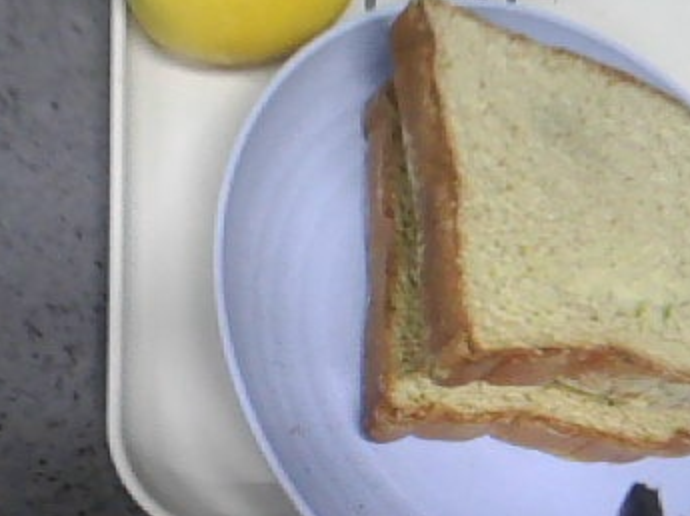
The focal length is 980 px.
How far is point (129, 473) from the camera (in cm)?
26.2
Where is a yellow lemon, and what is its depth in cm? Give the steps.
Position in the image: (215, 9)
Opposite edges: (133, 12), (343, 12)
Size in the image = 343 - 133 = 210 px
Physical size ≈ 6.1 cm
Depth = focal length * physical size / size in the image = 980 * 6.1 / 210 = 28.5 cm
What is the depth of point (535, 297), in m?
0.257
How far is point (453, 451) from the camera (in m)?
0.307
